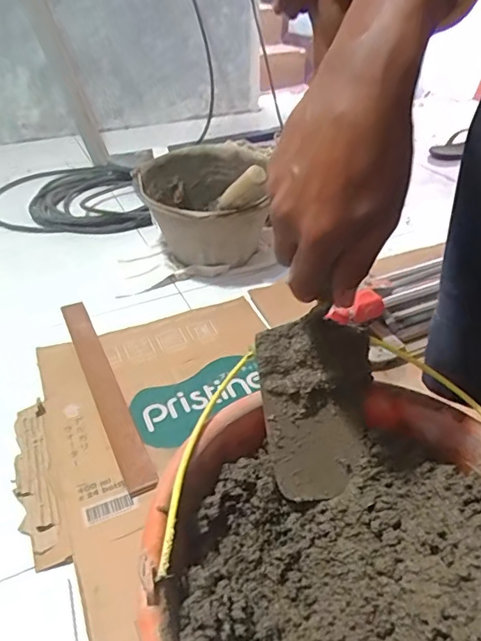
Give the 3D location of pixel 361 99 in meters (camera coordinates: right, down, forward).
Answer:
(0.068, -0.123, 0.277)

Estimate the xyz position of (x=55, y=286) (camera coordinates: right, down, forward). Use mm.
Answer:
(-329, -60, 902)

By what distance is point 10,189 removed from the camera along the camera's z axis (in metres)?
1.29

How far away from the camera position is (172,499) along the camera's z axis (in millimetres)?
317

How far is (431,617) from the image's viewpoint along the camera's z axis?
11.79 inches

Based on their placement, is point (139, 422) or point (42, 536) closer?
point (42, 536)

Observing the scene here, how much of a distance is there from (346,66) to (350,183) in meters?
0.07

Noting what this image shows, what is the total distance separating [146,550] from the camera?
0.29m

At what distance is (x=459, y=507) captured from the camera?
0.34m

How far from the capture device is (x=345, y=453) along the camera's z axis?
15.15 inches

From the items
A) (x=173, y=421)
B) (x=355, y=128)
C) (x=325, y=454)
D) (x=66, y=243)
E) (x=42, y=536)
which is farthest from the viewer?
(x=66, y=243)

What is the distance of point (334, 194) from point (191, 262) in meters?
0.66

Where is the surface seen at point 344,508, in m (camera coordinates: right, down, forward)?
(0.079, 0.142, 0.371)

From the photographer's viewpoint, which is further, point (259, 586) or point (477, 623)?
point (259, 586)

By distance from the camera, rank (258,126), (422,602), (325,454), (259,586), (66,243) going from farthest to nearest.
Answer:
(258,126) > (66,243) > (325,454) > (259,586) > (422,602)

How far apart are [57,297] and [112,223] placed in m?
0.28

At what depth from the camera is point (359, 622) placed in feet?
1.08

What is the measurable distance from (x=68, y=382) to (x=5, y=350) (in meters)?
0.17

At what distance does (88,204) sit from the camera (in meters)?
1.17

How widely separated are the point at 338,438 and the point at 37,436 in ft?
1.32

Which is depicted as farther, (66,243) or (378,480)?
(66,243)

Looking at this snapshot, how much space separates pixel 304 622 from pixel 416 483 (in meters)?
0.13

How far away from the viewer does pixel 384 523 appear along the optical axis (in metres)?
0.35
